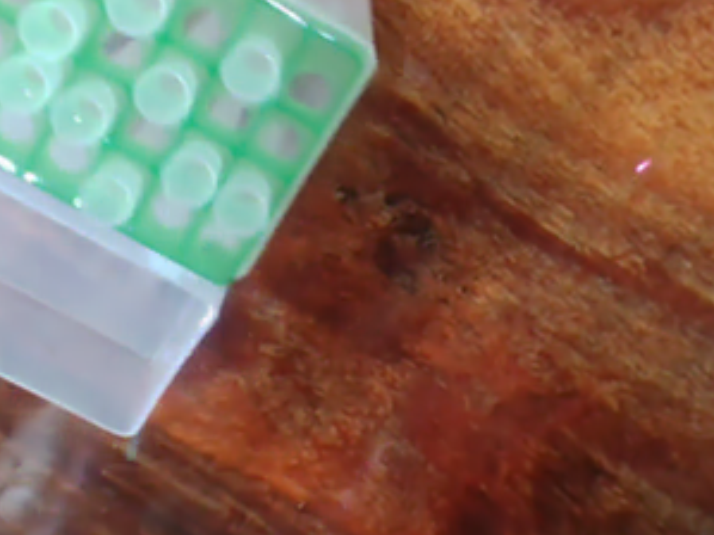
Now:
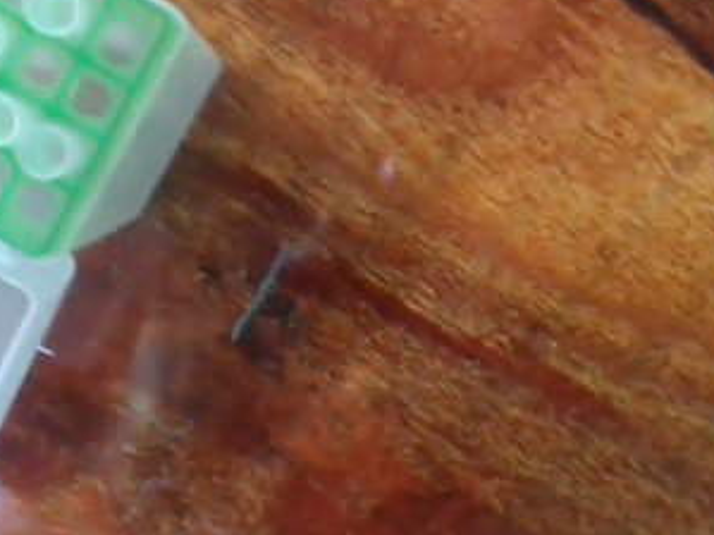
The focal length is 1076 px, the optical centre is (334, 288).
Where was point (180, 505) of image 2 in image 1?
[314, 397]
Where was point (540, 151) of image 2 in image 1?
[700, 77]
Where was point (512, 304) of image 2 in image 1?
[650, 227]
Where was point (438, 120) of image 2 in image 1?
[594, 44]
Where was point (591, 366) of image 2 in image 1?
out of view
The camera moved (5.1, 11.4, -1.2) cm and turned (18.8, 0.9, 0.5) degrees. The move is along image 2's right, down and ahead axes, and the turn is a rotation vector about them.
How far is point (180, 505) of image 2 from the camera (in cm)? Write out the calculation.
Same point in image 1: (314, 397)
Lens distortion: small
Without the rotation = (314, 397) rotated by (-18.8, -0.9, -0.5) degrees = (297, 781)
Parallax in y = 781 - 505 = 276 px
Pixels from centre = 781 - 288 = 493 px
Depth = (focal length · move down - pixels from centre · move ahead) / parallax = (1076 · 11.4 - 493 · (-1.2)) / 276 = (12266.4 - (-591.6)) / 276 = 12858 / 276 = 46.6 cm
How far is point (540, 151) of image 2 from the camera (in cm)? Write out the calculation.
Same point in image 1: (700, 77)
Lens distortion: small
Without the rotation = (700, 77) rotated by (-18.8, -0.9, -0.5) degrees = (677, 431)
Parallax in y = 431 - 151 = 280 px
Pixels from centre = 431 - 288 = 143 px
Depth = (focal length · move down - pixels from centre · move ahead) / parallax = (1076 · 11.4 - 143 · (-1.2)) / 280 = (12266.4 - (-171.6)) / 280 = 12438 / 280 = 44.4 cm
